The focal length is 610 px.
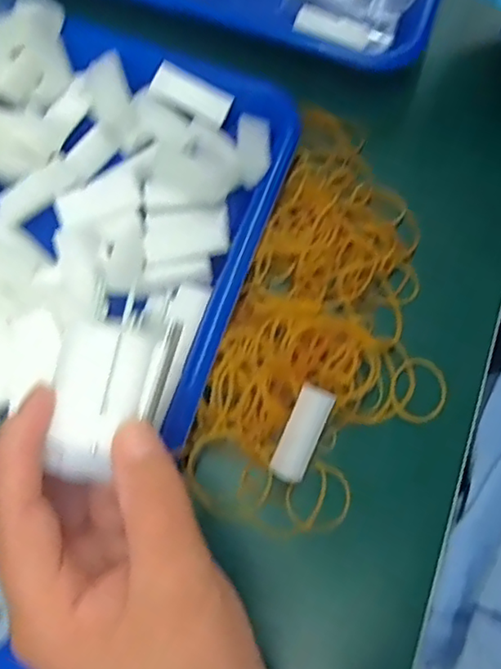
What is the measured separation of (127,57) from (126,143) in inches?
2.03

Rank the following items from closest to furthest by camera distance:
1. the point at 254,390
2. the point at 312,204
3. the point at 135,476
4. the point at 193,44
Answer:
the point at 135,476
the point at 254,390
the point at 312,204
the point at 193,44

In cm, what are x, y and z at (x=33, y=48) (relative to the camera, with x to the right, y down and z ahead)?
(-12.0, -15.9, 33.6)

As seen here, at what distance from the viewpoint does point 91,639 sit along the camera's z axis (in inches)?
7.58

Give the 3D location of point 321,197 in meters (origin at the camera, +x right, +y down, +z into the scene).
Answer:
(0.040, -0.077, 0.342)

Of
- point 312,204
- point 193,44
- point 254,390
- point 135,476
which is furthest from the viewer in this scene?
point 193,44

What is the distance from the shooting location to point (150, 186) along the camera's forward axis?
13.21 inches

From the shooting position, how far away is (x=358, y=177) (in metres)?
0.361

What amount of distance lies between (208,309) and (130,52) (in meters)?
0.163

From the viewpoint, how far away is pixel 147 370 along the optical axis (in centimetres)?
22.6

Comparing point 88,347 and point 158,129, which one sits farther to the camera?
point 158,129

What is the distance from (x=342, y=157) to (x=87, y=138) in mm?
150

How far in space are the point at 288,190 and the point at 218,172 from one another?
41 millimetres

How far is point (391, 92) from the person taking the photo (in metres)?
0.378

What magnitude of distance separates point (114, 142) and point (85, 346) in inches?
6.85

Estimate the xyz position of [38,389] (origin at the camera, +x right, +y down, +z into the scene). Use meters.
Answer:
(-0.076, 0.020, 0.219)

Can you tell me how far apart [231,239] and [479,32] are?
7.72 inches

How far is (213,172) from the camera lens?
33.5 cm

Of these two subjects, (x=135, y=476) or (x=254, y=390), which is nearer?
(x=135, y=476)

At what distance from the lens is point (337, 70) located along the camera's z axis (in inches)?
14.39

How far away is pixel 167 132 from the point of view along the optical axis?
1.143 ft

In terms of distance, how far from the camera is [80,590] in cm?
20.0

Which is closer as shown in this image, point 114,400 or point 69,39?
point 114,400
